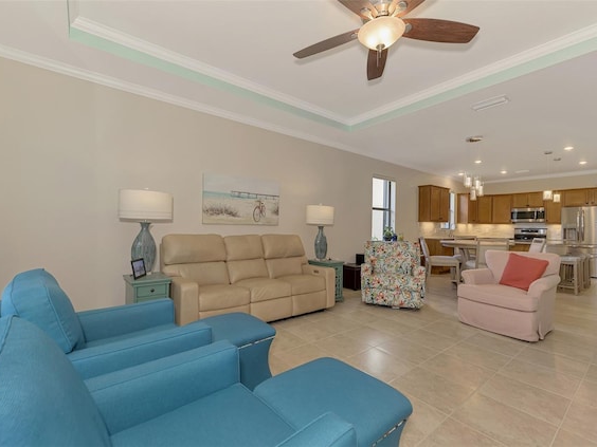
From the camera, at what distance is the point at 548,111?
11.7 feet

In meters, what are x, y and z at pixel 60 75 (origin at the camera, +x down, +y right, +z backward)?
(-1.45, -2.32, -2.67)

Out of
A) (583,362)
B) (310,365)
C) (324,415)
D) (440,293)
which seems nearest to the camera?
(324,415)

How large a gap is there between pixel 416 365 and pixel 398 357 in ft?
0.54

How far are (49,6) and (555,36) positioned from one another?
4051 millimetres

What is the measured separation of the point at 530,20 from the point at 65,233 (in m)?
4.51

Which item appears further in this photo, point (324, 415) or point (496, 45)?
point (496, 45)

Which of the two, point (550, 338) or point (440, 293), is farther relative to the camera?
point (440, 293)

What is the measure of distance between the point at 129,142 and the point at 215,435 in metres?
3.09

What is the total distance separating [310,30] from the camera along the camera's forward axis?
2.41m

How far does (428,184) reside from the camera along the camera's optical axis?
7.35 m

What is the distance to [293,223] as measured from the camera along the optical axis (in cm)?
451

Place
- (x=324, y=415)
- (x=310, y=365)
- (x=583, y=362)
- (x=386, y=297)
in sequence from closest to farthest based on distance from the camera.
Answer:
(x=324, y=415)
(x=310, y=365)
(x=583, y=362)
(x=386, y=297)

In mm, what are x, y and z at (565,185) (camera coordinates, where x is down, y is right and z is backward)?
(-978, 6863, -7342)

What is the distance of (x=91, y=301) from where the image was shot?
112 inches

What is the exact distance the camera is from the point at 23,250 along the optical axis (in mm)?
2512

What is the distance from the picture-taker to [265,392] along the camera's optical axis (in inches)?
48.0

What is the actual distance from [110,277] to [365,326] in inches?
113

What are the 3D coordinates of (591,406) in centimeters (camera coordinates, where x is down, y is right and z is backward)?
(121, 193, -189)

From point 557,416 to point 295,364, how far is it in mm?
1723

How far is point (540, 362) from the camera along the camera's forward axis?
8.11ft

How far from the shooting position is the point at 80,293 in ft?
9.13
